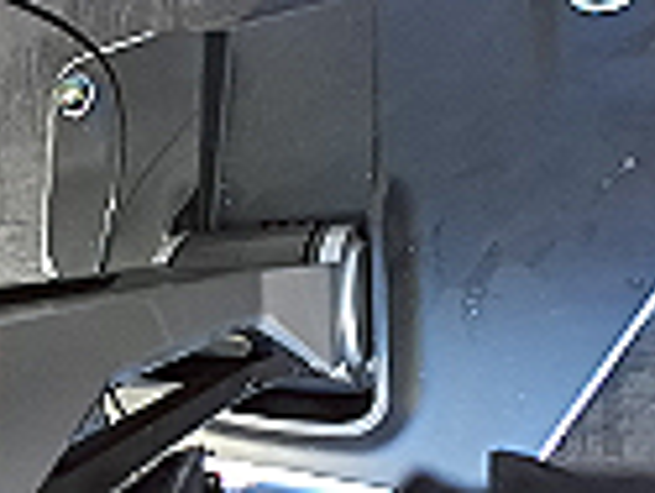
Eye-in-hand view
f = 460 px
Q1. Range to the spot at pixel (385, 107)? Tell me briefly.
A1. Maybe 42.8 cm.

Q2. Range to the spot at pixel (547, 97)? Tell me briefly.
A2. Maybe 38.9 cm.

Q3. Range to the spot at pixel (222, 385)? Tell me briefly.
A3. Maybe 24.0 cm.

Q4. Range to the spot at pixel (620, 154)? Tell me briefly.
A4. Maybe 37.1 cm.

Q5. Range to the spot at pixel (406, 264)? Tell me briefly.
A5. Maybe 41.0 cm.

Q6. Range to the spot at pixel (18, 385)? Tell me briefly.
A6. Maybe 13.0 cm.

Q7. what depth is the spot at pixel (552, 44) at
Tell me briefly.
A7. Approximately 39.0 cm.

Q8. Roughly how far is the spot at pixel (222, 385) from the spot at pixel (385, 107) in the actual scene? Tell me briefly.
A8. That's roughly 29.6 cm.

